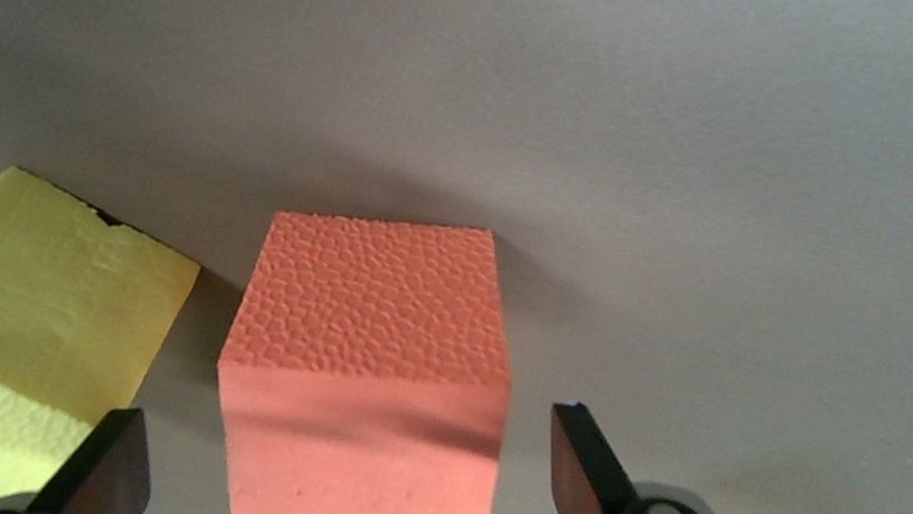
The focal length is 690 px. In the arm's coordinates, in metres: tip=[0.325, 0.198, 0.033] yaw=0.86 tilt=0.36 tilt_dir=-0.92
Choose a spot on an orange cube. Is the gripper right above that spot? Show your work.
Orange cube: at (366, 389)
Going straight down, the gripper lands at: (350, 413)
Gap right in the image ≈ 0.007 m
Gap up in the image ≈ 0.027 m
Image right, in the arm's axes = (cos(yaw), sin(yaw)) = (cos(0.86), sin(0.86)) = (0.652, 0.758)
Image up, in the arm's axes = (-sin(yaw), cos(yaw)) = (-0.758, 0.652)
Move = gap right × image right + gap up × image up = 0.007 × (0.652, 0.758) + 0.027 × (-0.758, 0.652) = (-0.016, 0.023) m
Target = tip + move = (0.325, 0.198) + (-0.016, 0.023) = (0.309, 0.221) m
Length of the move = √((-0.016)² + 0.023²) = 0.028 m
Lined up (within 0.02 m)? 0.028 ≥ 0.02, so no
